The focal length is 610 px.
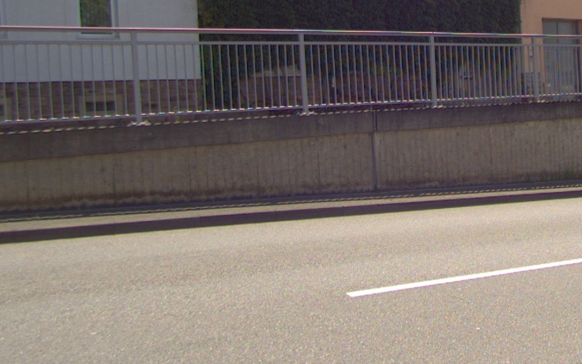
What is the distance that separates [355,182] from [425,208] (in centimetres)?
166

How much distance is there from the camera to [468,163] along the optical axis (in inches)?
432

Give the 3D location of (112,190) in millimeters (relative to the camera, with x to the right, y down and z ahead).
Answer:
(-2360, 80, 8928)

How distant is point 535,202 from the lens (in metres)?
9.40

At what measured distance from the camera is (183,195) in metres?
9.25

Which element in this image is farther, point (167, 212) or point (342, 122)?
point (342, 122)

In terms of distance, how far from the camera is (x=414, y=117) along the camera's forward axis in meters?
10.4

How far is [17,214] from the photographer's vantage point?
808 cm

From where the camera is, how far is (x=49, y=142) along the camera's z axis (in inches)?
336

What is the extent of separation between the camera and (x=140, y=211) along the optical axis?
26.9 ft

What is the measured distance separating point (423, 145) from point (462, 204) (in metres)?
1.57

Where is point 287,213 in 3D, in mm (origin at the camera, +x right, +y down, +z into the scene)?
(-20, 401, 8589)

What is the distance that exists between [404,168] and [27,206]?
5.60 metres

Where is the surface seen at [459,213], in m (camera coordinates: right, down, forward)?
(2.36, 0.44, 8.41)

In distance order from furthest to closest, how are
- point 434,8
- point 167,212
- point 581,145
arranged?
point 434,8
point 581,145
point 167,212

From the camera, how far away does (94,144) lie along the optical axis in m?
8.69

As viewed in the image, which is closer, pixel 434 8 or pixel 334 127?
pixel 334 127

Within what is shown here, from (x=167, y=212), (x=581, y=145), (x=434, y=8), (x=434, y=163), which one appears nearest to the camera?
(x=167, y=212)

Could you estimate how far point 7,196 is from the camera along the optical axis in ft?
28.0

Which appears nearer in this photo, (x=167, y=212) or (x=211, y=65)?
(x=167, y=212)

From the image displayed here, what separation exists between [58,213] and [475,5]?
14518 millimetres

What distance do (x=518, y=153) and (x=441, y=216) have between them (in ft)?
12.7

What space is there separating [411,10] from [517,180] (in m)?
8.20
